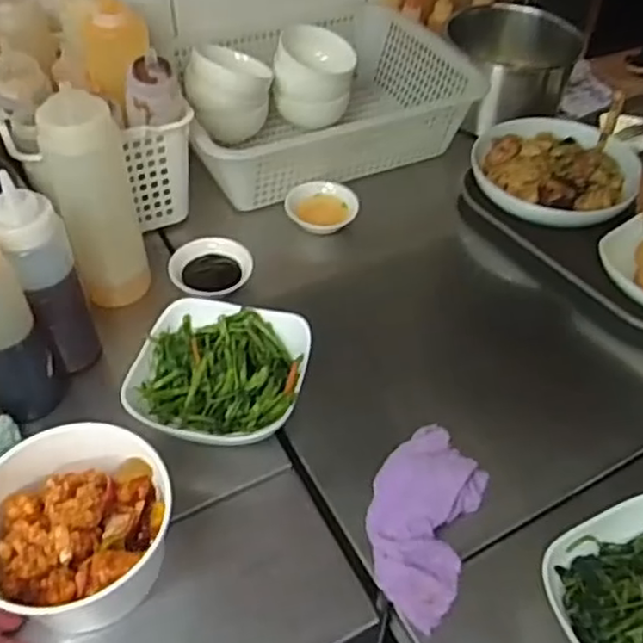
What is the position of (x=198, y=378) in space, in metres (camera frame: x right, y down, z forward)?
(-0.110, 0.050, 0.621)

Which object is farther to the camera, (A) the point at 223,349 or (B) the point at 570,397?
(B) the point at 570,397

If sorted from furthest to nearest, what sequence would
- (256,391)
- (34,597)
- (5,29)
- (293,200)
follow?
(293,200) > (5,29) > (256,391) > (34,597)

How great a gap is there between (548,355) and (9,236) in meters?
0.56

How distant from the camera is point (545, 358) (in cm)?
78.3

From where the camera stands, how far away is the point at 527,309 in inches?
31.11

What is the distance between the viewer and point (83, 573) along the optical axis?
0.48 m

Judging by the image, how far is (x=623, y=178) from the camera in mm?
858

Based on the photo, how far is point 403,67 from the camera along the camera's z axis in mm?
1012

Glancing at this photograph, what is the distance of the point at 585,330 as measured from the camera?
739 millimetres

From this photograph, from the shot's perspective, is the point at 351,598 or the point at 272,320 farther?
the point at 272,320

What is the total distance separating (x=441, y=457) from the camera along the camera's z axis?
22.92 inches

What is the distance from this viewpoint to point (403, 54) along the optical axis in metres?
1.01

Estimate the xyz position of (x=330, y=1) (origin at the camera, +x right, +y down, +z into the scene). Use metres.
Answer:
(0.013, -0.483, 1.019)

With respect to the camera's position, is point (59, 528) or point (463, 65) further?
point (463, 65)

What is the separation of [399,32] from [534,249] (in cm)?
42.9

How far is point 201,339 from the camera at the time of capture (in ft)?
2.14

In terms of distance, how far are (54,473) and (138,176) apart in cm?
34.2

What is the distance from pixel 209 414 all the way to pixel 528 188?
472 millimetres

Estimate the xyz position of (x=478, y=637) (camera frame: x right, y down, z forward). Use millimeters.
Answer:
(118, 238, 529)

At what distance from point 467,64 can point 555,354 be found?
1.347 feet

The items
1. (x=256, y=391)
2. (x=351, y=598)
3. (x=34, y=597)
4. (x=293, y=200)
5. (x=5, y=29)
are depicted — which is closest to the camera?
(x=34, y=597)

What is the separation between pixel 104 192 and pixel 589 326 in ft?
1.69
